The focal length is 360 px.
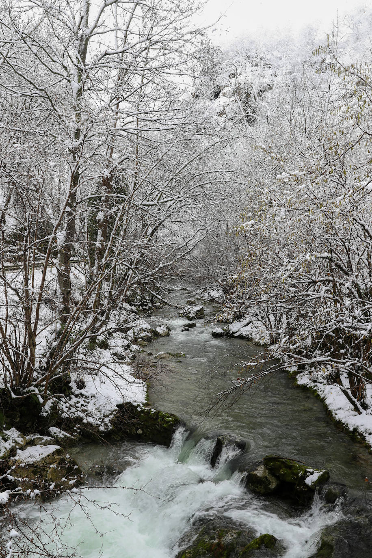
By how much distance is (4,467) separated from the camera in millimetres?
5891

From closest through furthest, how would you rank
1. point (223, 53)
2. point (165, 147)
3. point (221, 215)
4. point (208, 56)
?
point (208, 56), point (223, 53), point (165, 147), point (221, 215)

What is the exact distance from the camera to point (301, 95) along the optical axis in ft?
59.1

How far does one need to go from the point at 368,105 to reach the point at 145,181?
6.29 meters

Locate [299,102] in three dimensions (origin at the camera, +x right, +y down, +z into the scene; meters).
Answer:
(4.42, -6.86, 14.00)

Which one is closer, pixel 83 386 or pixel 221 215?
pixel 83 386

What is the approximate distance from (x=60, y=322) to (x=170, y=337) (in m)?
7.53

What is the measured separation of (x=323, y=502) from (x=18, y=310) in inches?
253

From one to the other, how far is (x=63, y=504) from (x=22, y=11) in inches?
349

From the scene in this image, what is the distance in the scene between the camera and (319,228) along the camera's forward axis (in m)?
7.55

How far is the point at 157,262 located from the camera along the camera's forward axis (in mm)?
12195

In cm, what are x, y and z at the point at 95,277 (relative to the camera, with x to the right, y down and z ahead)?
(-191, -2, 763)

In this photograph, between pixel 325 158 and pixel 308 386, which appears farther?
pixel 308 386

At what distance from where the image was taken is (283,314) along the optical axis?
13.7 meters

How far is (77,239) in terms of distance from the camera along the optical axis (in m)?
10.5

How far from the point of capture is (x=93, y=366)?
864cm

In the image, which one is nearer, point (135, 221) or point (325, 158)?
point (325, 158)

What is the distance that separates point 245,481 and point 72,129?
7.15 metres

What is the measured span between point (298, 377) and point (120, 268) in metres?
6.12

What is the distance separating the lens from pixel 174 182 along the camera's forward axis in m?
12.3

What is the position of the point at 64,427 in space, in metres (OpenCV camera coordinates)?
(-2.56, 3.15, 7.63)

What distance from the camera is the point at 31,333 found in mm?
6609

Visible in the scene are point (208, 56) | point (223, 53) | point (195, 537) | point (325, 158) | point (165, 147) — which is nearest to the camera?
point (195, 537)
